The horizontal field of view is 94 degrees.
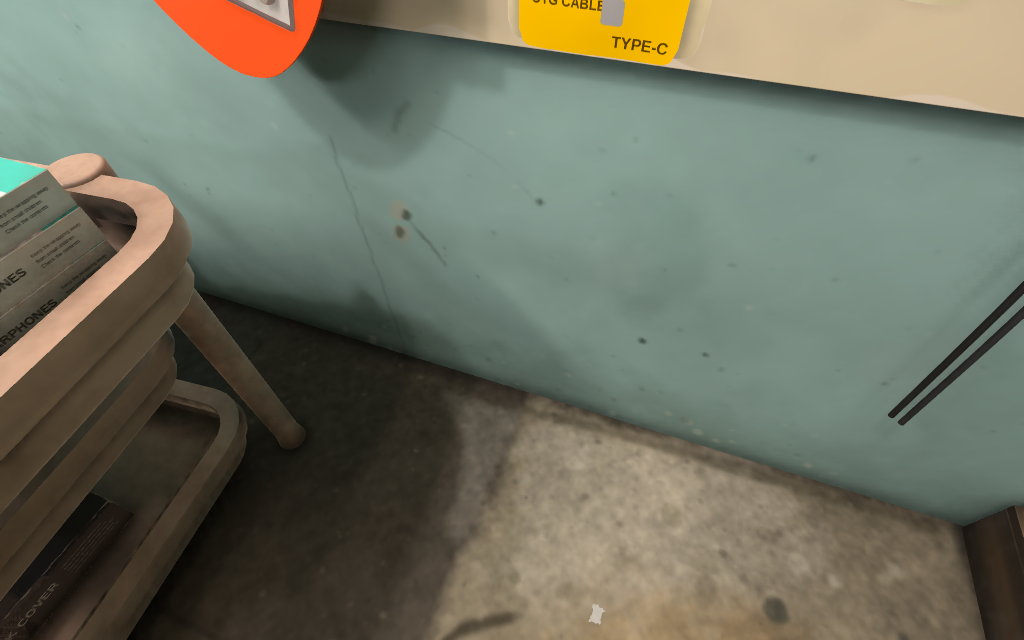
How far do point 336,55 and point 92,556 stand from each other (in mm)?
607

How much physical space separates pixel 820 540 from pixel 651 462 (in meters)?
0.22

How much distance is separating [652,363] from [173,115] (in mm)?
627

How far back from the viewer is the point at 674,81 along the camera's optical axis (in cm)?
34.1

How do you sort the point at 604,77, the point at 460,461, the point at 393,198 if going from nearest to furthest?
the point at 604,77 < the point at 393,198 < the point at 460,461

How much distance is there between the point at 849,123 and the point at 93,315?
482 mm

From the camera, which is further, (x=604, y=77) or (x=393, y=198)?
(x=393, y=198)

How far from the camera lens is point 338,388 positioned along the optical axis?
2.446ft

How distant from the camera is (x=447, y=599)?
56.3 cm

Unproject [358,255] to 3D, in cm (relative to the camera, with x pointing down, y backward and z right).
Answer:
(-8.4, -62.7, -20.0)

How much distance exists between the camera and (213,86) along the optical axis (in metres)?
0.50

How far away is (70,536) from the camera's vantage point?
1.711ft

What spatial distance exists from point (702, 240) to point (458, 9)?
0.27 m

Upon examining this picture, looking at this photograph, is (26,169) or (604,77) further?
(604,77)

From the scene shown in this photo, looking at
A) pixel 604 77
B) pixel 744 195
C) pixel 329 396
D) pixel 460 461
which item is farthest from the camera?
pixel 329 396

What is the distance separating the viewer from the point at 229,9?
1.099ft

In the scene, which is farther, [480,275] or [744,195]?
[480,275]

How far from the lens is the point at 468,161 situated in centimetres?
45.5

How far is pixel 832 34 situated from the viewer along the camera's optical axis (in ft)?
0.92

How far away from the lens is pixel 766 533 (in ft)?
1.99

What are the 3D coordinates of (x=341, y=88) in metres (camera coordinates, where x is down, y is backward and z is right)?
(-0.213, -0.443, -0.157)

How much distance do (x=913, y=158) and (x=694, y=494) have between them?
0.46 meters

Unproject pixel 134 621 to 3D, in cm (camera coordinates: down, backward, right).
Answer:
(32.1, -51.3, -40.2)
